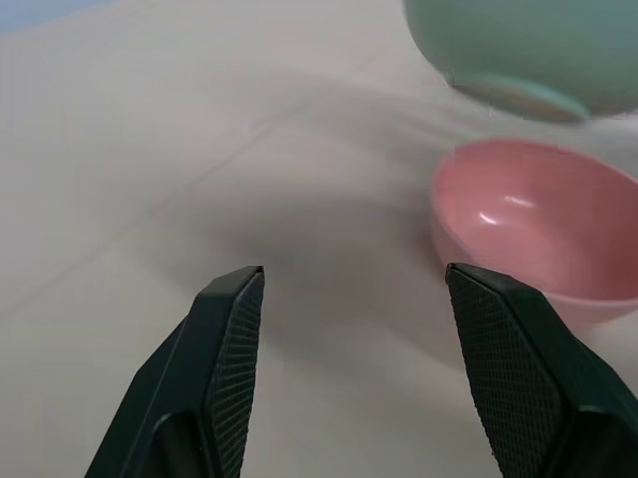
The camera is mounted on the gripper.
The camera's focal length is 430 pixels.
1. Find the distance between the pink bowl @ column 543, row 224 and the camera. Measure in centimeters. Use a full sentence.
The distance between the lens and the pink bowl @ column 543, row 224 is 28.0 cm.
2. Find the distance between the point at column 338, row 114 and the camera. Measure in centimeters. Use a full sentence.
The distance between the lens and the point at column 338, row 114 is 40.1 cm.
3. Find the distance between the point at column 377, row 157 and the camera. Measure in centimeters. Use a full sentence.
The distance between the lens and the point at column 377, row 157 is 35.1 cm.
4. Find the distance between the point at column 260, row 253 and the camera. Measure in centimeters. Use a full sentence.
The distance between the lens and the point at column 260, row 253 is 27.5 cm.
